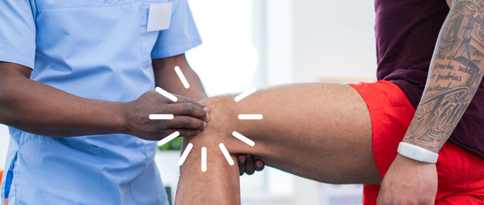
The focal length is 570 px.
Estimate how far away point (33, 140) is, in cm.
125.8
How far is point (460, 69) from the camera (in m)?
0.972
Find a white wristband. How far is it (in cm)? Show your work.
Pixel: (417, 153)
Edge pixels: (398, 147), (436, 159)
Size in pixels = sqrt((436 - 398)^2 + (159 - 147)^2) = 40 px
Physical size: about 6.8 cm
Distance = focal length * physical size / size in pixels = 570 * 6.8 / 40 = 96.9 cm
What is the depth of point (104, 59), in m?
1.271
